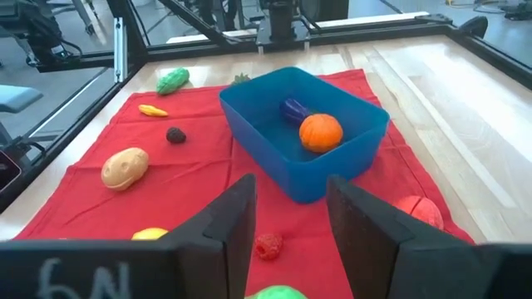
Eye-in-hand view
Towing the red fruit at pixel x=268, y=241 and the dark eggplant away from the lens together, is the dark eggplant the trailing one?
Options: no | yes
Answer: no
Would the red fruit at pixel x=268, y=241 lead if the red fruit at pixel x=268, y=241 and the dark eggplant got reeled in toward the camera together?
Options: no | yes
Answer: yes
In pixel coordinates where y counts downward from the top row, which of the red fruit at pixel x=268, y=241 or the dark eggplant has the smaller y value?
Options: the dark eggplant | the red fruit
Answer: the dark eggplant
